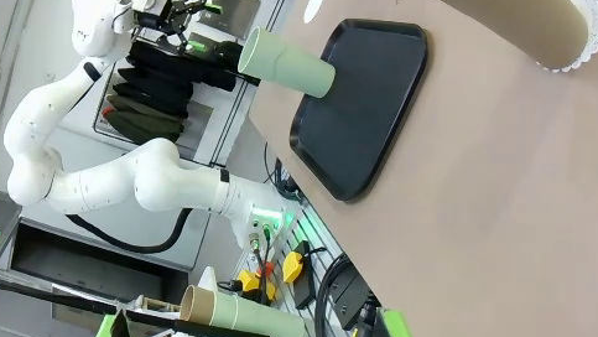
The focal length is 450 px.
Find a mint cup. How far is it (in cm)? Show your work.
Location: (273, 60)
Edges: (280, 84), (295, 46)
Span in the image = sqrt((295 - 280)^2 + (84 - 46)^2) = 41 px
Real span: about 7.1 cm
Depth = focal length * real span / span in the image = 450 * 7.1 / 41 = 77.9 cm
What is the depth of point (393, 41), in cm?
60.6
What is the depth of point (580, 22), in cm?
28.3
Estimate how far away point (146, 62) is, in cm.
398.4
